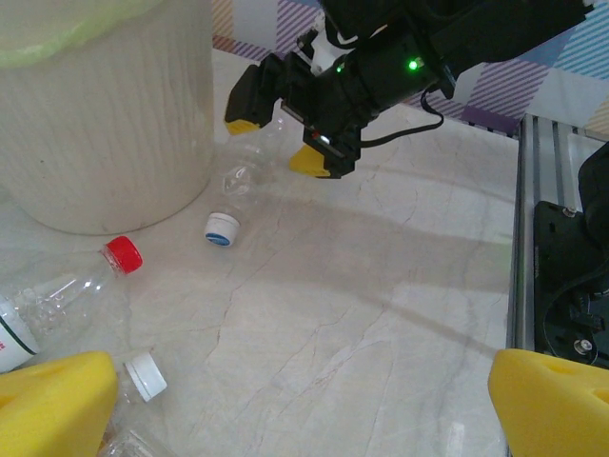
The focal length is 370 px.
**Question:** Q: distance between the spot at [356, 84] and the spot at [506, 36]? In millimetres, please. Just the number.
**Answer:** 106

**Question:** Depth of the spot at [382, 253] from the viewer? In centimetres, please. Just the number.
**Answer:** 38.9

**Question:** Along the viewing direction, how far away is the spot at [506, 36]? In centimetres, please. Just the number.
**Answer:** 22.1

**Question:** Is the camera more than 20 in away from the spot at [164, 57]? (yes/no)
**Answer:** No.

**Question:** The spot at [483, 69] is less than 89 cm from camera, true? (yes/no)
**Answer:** Yes.

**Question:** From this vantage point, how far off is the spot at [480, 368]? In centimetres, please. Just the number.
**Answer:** 31.9

